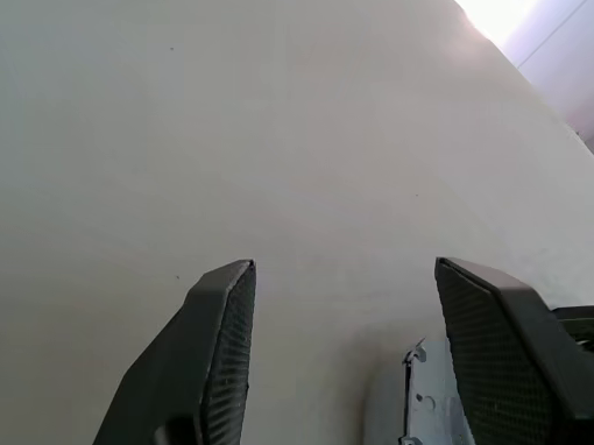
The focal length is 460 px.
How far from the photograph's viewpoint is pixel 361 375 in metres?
0.178

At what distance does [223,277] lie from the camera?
0.086 metres

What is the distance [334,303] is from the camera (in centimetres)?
19.4

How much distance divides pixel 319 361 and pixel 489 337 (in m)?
0.105

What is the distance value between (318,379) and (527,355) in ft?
0.373

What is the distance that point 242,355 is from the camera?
3.24 inches

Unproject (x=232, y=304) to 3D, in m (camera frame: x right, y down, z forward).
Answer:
(-0.011, 0.014, 0.079)

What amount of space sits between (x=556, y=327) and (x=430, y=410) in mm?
107

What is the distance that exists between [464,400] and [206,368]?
0.178 ft

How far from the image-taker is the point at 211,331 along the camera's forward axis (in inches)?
2.72

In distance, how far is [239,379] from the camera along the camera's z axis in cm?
7.7

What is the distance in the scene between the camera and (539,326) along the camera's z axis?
0.068m

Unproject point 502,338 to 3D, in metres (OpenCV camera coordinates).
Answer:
(0.032, 0.018, 0.071)

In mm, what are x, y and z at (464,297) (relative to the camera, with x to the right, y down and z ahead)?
(32, 15, 87)

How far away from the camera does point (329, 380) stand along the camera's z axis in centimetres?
16.9

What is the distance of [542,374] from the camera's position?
2.37 inches
